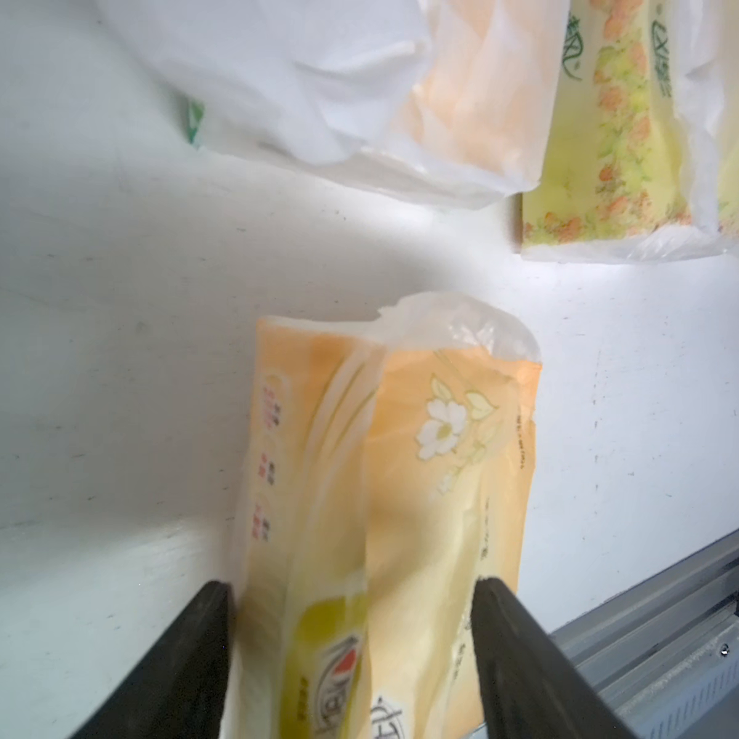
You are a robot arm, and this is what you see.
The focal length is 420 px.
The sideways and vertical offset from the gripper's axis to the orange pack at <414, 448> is 0.5 inches right and 1.2 inches up.
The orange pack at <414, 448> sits 1.4 inches from the gripper's fingertips.
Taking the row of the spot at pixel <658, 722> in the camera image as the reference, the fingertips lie above it.
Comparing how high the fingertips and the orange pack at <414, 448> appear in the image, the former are lower.
